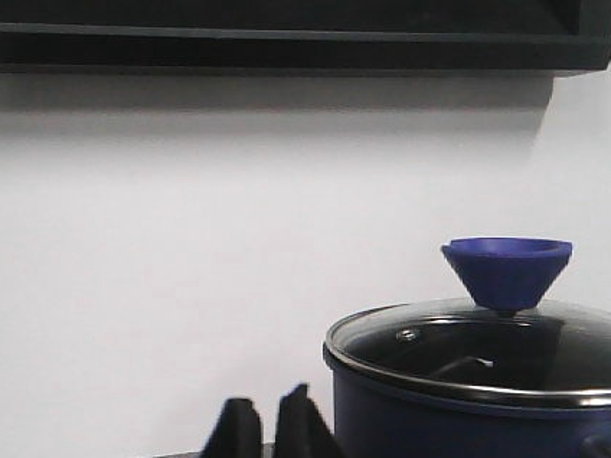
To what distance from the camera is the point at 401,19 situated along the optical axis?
55.9 cm

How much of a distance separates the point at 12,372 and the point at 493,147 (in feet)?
1.446

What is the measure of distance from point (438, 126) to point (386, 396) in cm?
37.6

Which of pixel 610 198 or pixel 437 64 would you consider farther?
pixel 610 198

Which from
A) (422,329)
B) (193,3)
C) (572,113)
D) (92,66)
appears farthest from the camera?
(572,113)

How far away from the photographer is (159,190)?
0.552 m

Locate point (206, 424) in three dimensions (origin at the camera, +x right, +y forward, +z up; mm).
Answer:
(-81, 576, -160)

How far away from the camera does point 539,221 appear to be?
0.653 meters

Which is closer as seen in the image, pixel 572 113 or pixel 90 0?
pixel 90 0

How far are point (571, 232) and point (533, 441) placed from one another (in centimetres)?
43.3

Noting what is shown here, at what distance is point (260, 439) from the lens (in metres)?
0.097

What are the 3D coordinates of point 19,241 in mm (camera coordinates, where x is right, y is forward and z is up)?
(-214, 523, -9)

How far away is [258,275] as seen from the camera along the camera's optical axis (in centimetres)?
57.7

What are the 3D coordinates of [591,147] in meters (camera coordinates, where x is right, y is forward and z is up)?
(0.258, 0.665, 0.073)

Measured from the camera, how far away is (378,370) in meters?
0.292

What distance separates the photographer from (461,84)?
62.7cm

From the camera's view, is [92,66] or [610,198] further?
[610,198]

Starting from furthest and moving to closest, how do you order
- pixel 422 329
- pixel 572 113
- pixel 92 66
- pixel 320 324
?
1. pixel 572 113
2. pixel 320 324
3. pixel 92 66
4. pixel 422 329

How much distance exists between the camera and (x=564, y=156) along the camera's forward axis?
65.7 centimetres

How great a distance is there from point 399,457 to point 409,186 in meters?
0.354

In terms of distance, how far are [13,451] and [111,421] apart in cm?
7.5

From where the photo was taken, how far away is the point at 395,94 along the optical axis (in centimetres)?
61.0

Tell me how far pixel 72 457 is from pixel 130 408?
57 mm
